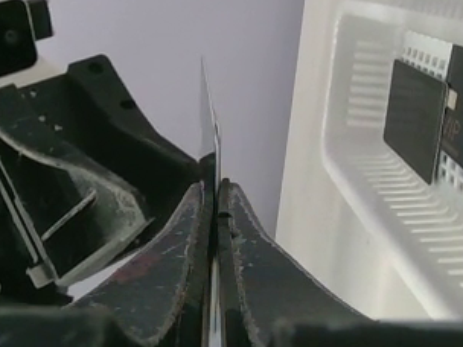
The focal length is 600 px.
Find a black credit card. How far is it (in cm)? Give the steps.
Pixel: (418, 96)
Edge pixels: (407, 163), (421, 71)
Size in pixels = sqrt((421 - 407)^2 + (163 - 71)^2) = 93 px
Real size ≈ 5.2 cm
Depth = focal length * real size / size in pixels = 600 * 5.2 / 93 = 33.5 cm
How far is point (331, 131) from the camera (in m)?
0.390
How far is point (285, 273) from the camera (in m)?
0.090
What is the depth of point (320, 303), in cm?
7.7
